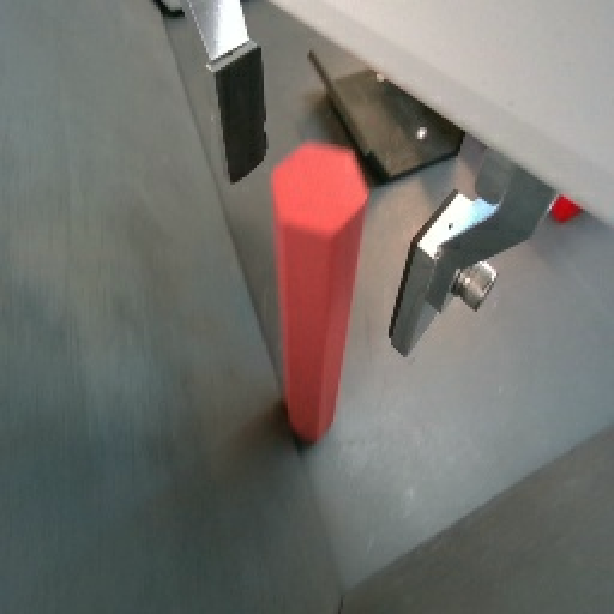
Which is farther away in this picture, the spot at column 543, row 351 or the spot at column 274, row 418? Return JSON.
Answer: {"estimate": "spot at column 543, row 351"}
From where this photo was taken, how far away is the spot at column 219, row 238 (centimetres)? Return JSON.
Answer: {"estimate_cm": 28.2}
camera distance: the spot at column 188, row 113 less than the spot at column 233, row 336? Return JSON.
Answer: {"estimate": false}
